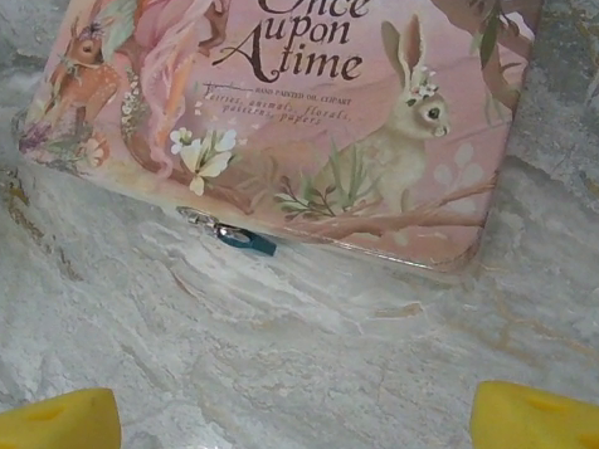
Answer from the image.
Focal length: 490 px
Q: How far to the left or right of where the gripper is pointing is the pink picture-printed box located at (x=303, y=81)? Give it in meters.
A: 0.006 metres right.
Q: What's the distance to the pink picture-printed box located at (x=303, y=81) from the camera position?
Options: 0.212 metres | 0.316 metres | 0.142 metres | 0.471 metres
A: 0.212 metres
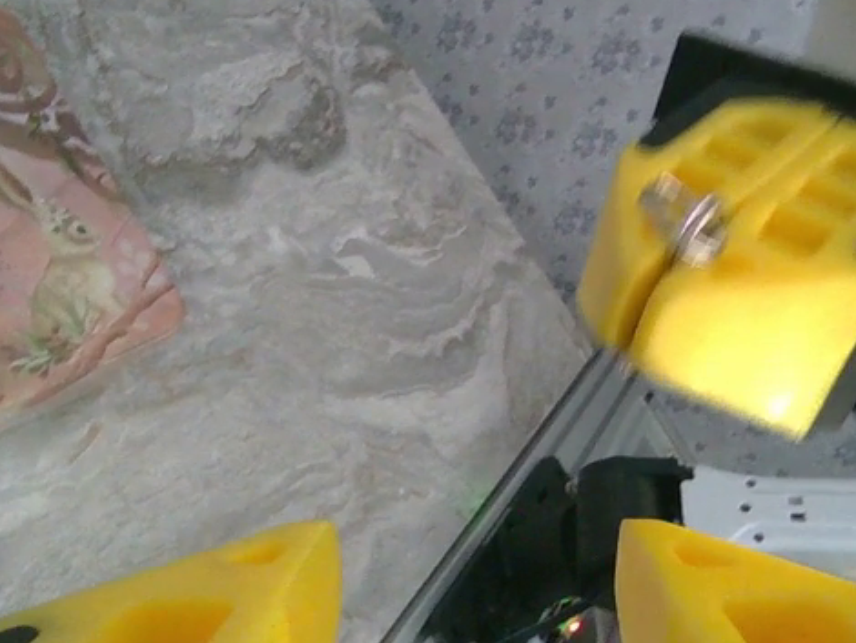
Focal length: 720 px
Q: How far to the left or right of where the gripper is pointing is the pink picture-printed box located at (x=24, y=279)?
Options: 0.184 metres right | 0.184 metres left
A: 0.184 metres left
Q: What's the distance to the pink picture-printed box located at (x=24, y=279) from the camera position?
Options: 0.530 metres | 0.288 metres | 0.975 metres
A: 0.288 metres
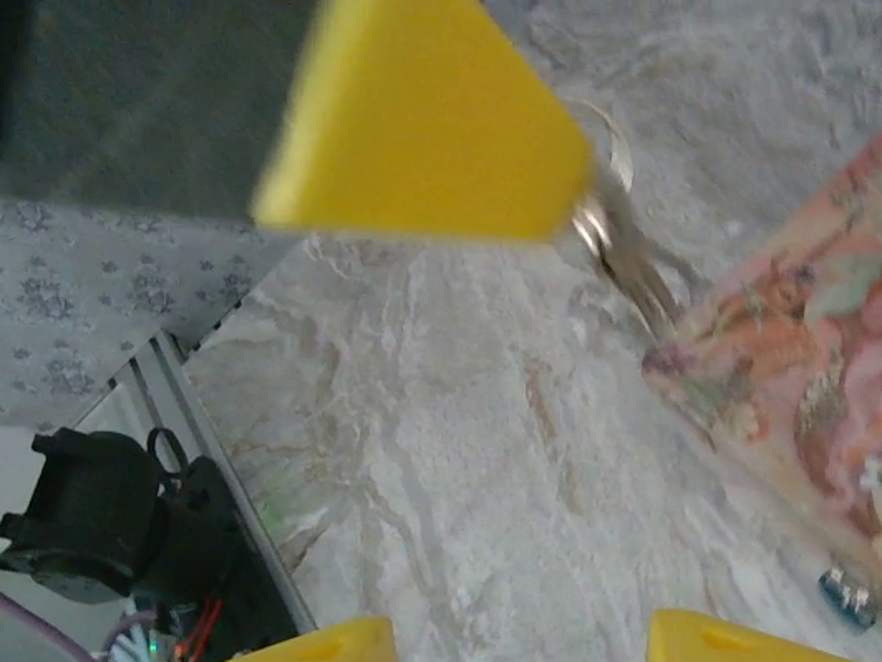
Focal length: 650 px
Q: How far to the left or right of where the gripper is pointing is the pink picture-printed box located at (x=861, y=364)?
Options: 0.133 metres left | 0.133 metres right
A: 0.133 metres right
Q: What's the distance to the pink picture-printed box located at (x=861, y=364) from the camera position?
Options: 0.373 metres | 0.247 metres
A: 0.247 metres
